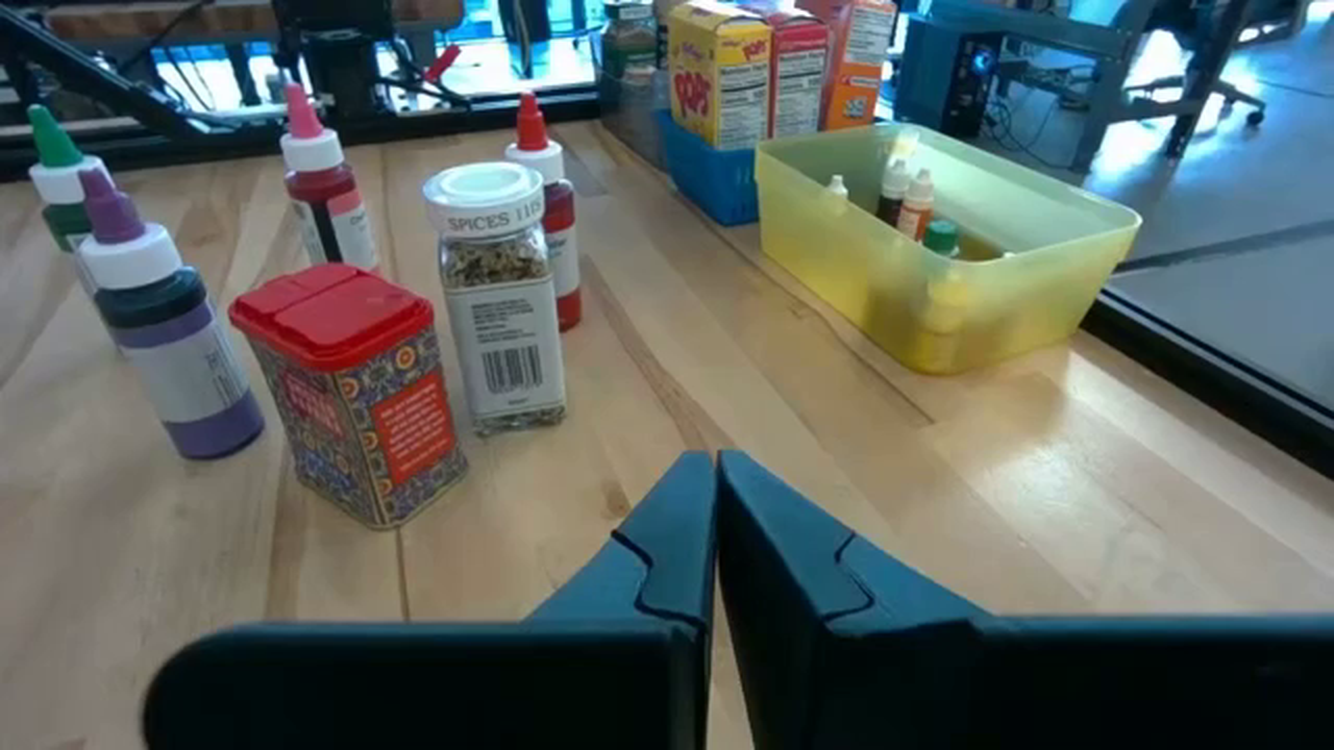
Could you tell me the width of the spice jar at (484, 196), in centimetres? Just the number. 4.1
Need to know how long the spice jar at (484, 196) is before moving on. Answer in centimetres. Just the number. 11.2
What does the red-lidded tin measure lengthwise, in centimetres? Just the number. 9.9
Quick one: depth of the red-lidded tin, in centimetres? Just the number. 22.2
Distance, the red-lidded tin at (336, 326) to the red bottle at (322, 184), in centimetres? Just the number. 16.2
